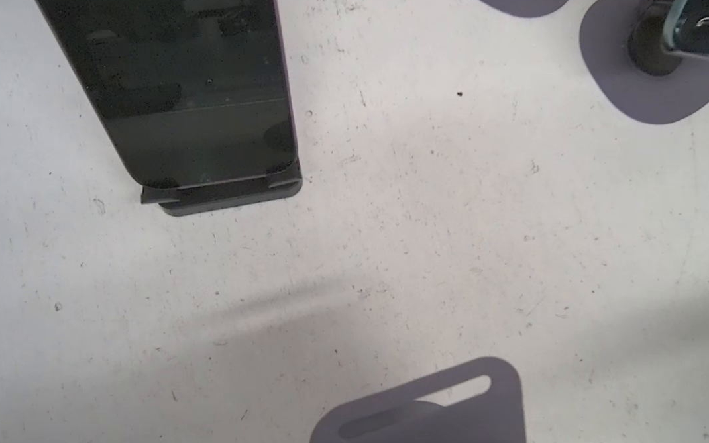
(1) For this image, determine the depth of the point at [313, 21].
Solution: ~27.6cm
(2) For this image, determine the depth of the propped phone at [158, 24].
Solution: ~16.5cm
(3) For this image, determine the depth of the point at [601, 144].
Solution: ~25.9cm
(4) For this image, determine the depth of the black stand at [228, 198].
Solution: ~22.5cm
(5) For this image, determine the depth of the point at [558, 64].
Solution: ~27.6cm
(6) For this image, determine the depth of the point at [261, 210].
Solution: ~23.4cm
